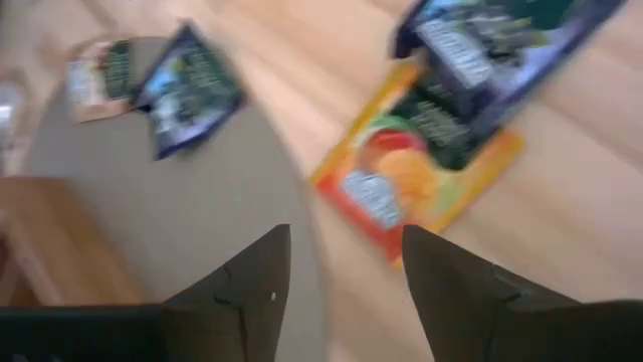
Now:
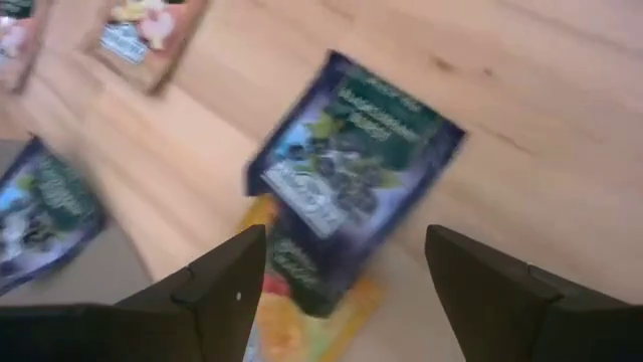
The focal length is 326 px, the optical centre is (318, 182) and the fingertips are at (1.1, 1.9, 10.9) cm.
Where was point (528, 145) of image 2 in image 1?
out of view
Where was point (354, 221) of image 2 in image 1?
[501, 75]
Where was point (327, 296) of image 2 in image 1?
[463, 149]
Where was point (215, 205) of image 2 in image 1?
[354, 79]
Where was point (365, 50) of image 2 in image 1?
out of view
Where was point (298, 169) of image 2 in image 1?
[448, 28]
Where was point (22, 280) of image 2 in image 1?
[174, 147]
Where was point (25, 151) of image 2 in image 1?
[178, 37]
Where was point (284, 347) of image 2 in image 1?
[417, 196]
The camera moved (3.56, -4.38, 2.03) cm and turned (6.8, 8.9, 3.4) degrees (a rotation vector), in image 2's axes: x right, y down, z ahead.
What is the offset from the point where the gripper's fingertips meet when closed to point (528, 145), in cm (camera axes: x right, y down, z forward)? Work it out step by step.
Match in image 1: out of view, so can't triangulate
Depth by eye ≈ 11.0 cm
Right of the camera = (x - centre x) · depth / focal length = (528 - 318) · 11.0 / 326 = 7.1 cm
Down from the camera = (y - centre y) · depth / focal length = (145 - 182) · 11.0 / 326 = -1.2 cm
Offset = (right, down, depth) - fingertips = (7.1, -1.2, 11.0) - (1.1, 1.9, 10.9) = (6.0, -3.1, 0.1) cm
Between the fingers? no
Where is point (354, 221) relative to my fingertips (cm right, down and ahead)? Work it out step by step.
Match in image 1: (501, 75)
Lens distortion: small
Without the rotation = (501, 75) rotated by (-6.8, -8.9, -3.4) degrees = (430, 114)
Disparity in y = 114 - 221 = -107 px
Pixels from centre = 114 - 182 = -68 px
Depth = (focal length · move down - pixels from centre · move ahead) / disparity = (326 · (-4.38) - (-68) · 2.03) / (-107) = (-1427.88 - (-138.04)) / (-107) = -1289.84 / (-107) = 12.1 cm
Right of the camera = (x - centre x) · depth / focal length = (354 - 318) · 12.1 / 326 = 1.3 cm
Down from the camera = (y - centre y) · depth / focal length = (221 - 182) · 12.1 / 326 = 1.4 cm
Offset = (right, down, depth) - fingertips = (1.3, 1.4, 12.1) - (1.1, 1.9, 10.9) = (0.2, -0.5, 1.2) cm
Between the fingers? maybe
